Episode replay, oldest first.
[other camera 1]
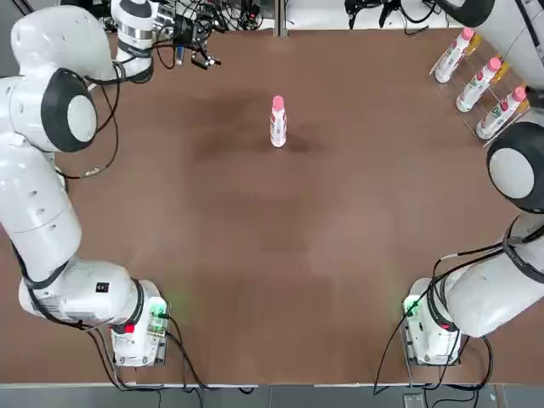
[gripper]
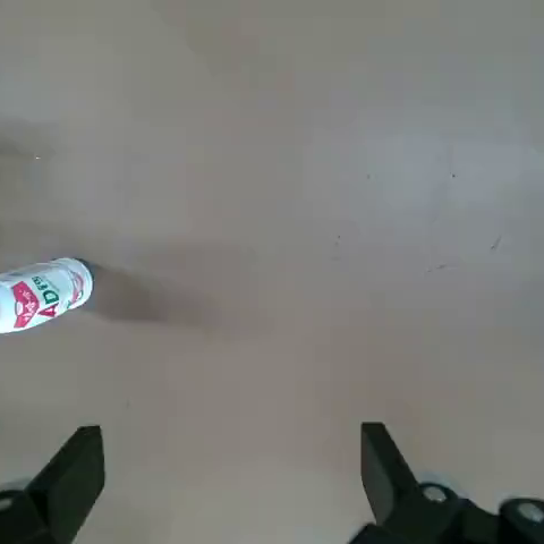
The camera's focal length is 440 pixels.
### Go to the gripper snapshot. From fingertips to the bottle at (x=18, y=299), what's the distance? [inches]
13.8 inches

